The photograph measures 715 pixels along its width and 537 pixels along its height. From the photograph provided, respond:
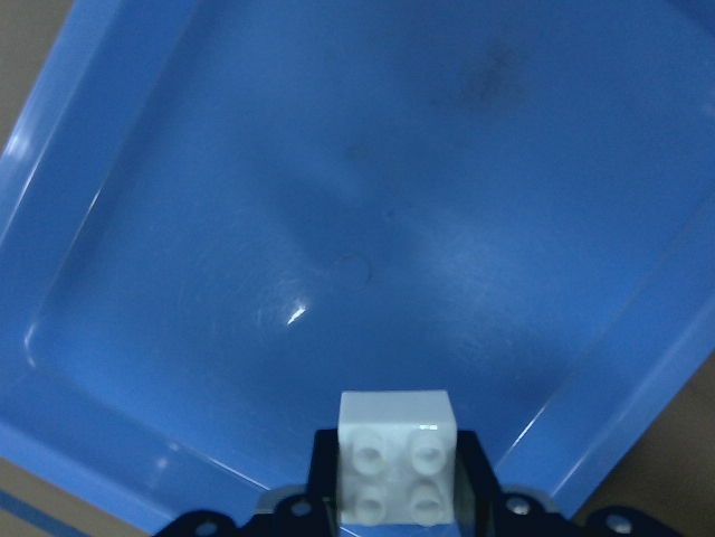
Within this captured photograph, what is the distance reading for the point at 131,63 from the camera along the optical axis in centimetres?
19.4

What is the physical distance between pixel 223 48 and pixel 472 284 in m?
0.14

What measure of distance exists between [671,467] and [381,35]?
239 millimetres

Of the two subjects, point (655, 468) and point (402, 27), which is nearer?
point (402, 27)

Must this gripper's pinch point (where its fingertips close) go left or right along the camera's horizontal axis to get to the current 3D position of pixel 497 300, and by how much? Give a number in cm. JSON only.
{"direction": "right", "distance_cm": 4.8}

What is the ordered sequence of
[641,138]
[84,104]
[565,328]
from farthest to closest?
[565,328] > [641,138] > [84,104]

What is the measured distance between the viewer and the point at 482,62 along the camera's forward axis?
0.665 ft

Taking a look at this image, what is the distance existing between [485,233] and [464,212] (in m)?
0.01

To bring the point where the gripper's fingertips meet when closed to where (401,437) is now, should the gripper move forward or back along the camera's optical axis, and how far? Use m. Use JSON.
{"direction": "back", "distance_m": 0.019}

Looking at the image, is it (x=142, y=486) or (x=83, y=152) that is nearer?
(x=83, y=152)

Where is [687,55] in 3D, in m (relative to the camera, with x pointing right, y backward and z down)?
(0.128, -0.201, -0.084)

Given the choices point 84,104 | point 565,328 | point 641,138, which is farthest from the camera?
point 565,328

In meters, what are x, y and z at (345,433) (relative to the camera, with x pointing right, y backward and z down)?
(-0.004, -0.142, 0.044)

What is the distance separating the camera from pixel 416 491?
0.14 m

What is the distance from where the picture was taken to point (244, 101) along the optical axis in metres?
0.21

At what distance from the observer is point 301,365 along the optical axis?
235 mm

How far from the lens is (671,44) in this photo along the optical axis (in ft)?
0.66

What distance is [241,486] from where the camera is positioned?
0.25m

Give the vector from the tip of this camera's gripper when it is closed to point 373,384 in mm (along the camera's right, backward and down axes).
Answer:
(-6, -77, -6)

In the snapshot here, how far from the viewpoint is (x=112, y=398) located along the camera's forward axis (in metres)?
0.24

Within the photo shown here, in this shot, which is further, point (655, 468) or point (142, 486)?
point (655, 468)

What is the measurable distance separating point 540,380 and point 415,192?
0.10m

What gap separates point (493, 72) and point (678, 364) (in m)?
0.14

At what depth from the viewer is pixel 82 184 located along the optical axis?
0.21m

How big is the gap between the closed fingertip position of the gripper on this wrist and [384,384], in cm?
7.7

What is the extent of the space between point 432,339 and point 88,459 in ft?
0.51

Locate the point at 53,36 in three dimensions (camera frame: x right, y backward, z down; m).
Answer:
(-0.120, -0.202, -0.092)
